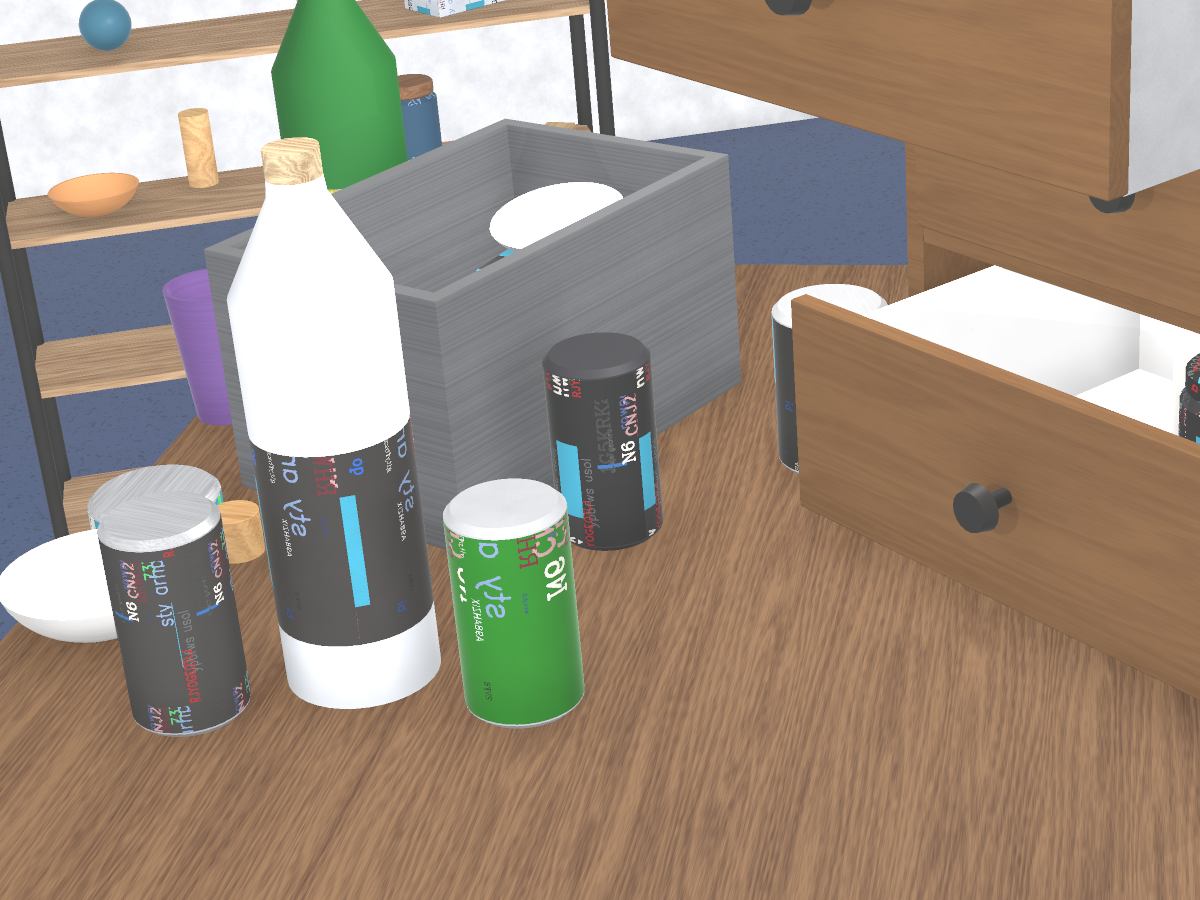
Operator: I'm wondering how far the can at (x=175, y=612) is from the point at (x=692, y=261). I need it in feet.
Robot: 1.6 feet.
Operator: Is the cylinder at (x=242, y=530) or the can at (x=175, y=612) the nearer one?
Robot: The can.
Operator: Depth reading at the bottle at (x=332, y=444)? I need it in feet.
Robot: 3.9 feet.
